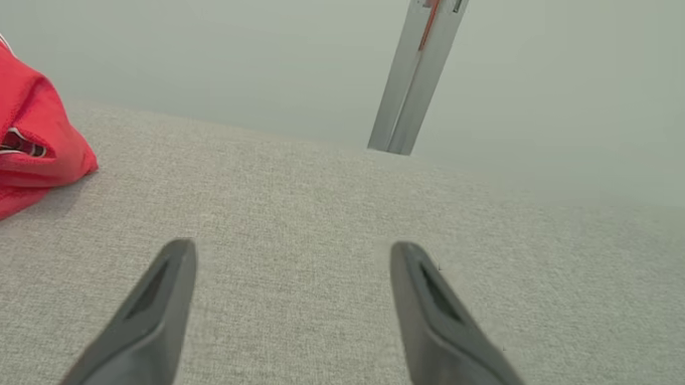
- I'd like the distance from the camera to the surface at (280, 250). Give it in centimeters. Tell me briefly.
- The depth of the surface at (280, 250) is 30.2 cm.
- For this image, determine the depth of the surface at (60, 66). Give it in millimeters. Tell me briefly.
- Seen from the camera, the surface at (60, 66) lies at a depth of 706 mm.
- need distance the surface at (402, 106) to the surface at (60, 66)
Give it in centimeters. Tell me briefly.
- Measured in 3D, the distance from the surface at (402, 106) to the surface at (60, 66) is 52.9 cm.
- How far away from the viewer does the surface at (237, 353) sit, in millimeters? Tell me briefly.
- The distance from the camera to the surface at (237, 353) is 228 mm.
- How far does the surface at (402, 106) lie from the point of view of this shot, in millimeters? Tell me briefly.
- The surface at (402, 106) lies at roughly 796 mm from the camera.
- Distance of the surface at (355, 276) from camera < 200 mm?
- No.
